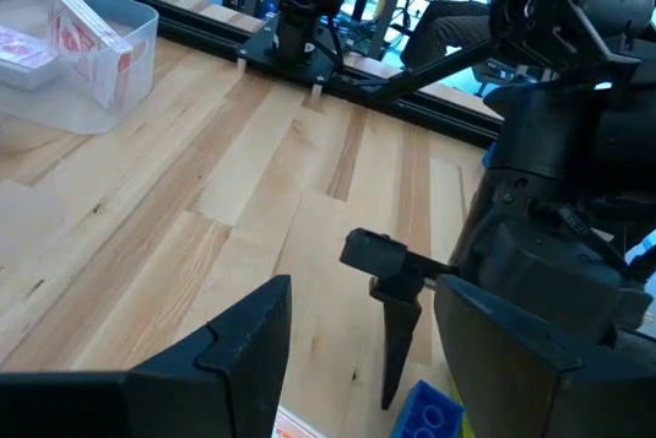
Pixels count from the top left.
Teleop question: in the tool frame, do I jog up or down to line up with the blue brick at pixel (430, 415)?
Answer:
down
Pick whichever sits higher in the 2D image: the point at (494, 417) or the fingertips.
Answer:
the fingertips
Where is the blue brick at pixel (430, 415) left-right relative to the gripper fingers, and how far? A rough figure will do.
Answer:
2 inches to the right
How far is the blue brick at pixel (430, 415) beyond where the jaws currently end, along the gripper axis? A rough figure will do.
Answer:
4 inches
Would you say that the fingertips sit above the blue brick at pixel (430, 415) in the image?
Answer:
yes
